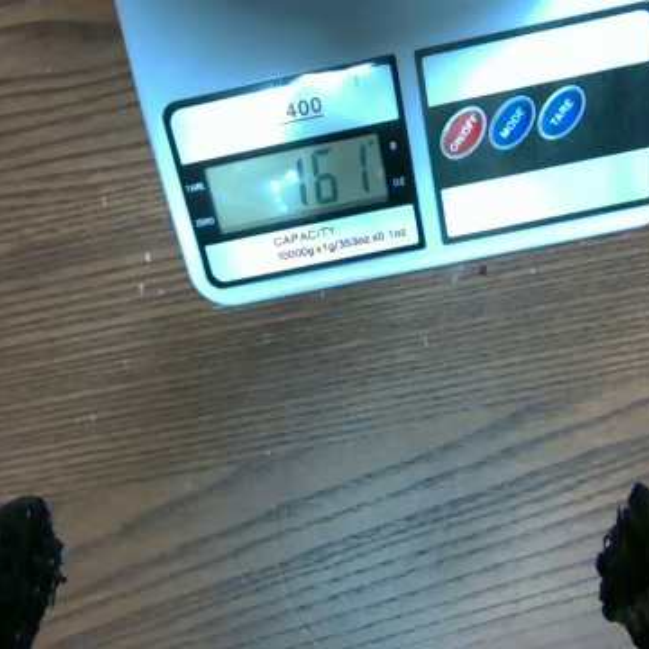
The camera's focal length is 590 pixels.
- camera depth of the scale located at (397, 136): 17.0 centimeters
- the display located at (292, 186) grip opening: 2.0 centimeters
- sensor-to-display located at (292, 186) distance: 17.4 centimeters
